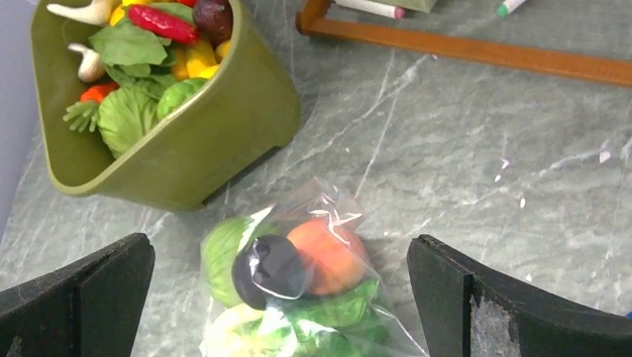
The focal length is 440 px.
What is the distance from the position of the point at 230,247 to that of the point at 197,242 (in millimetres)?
164

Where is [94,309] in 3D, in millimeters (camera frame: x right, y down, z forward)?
(-54, 32, 104)

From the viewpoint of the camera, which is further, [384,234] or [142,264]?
[384,234]

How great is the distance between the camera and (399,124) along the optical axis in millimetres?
483

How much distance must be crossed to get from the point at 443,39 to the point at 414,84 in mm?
54

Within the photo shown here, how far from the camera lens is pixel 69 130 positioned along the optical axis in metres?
0.523

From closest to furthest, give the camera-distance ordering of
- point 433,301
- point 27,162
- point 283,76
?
point 433,301
point 283,76
point 27,162

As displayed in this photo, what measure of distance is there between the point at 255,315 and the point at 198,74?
29.2 cm

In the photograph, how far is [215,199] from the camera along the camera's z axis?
0.565 m

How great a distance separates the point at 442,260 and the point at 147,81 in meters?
0.509

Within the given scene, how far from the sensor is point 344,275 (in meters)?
0.376

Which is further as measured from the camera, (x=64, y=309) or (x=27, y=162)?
(x=27, y=162)

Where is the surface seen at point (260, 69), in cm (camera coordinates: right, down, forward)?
(-5.6, -11.0, 44.0)

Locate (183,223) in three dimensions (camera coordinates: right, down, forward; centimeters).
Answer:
(-17.8, 6.0, 57.7)

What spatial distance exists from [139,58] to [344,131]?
253mm

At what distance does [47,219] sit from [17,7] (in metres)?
0.454

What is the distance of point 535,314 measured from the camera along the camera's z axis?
0.251 ft

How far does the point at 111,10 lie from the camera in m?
0.633

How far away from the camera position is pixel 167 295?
1.805ft

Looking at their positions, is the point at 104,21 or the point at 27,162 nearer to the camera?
the point at 104,21

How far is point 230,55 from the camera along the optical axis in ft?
1.273

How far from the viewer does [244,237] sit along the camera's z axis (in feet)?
1.329

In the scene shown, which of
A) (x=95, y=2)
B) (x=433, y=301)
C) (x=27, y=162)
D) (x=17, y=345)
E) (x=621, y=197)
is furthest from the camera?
(x=27, y=162)
